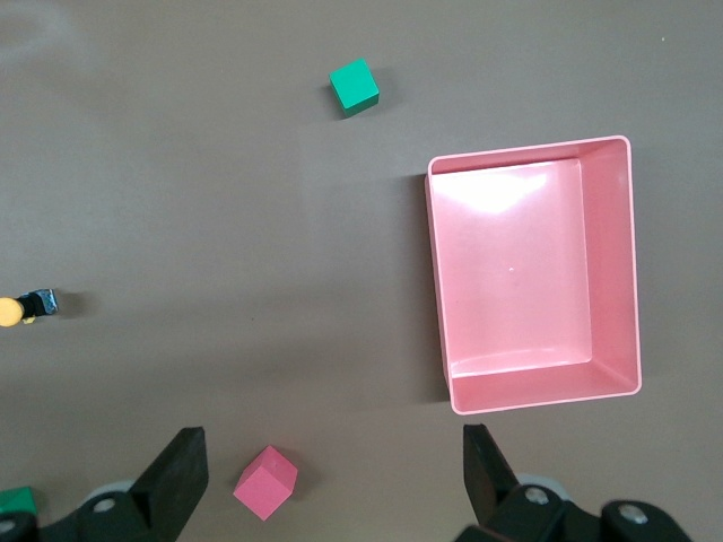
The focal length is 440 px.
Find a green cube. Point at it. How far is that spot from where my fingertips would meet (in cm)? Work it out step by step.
Where the fingertips would meet: at (335, 431), depth ≈ 16.4 cm
Green cube: at (353, 81), depth ≈ 55.6 cm
Ahead = object depth - fingertip depth = 55.6 - 16.4 = 39.2 cm
Right of the fingertips ≈ -0.4 cm
Down from the fingertips ≈ -30.3 cm
Straight-line distance = √(ahead² + right² + down²) = √(39.2² + (-0.4)² + (-30.3)²) = 49.5 cm
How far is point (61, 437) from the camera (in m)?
0.661
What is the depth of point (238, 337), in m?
0.644
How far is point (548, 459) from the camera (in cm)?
66.9
